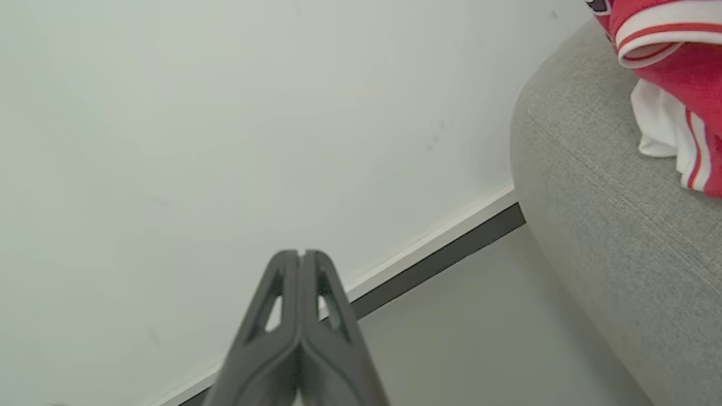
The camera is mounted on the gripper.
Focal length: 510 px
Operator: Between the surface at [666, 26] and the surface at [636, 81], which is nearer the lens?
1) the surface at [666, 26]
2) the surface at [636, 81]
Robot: 1
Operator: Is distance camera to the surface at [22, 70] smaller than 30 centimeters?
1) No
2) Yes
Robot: 1
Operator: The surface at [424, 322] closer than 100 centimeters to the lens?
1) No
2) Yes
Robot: 2
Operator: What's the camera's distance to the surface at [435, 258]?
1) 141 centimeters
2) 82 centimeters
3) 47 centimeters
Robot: 2
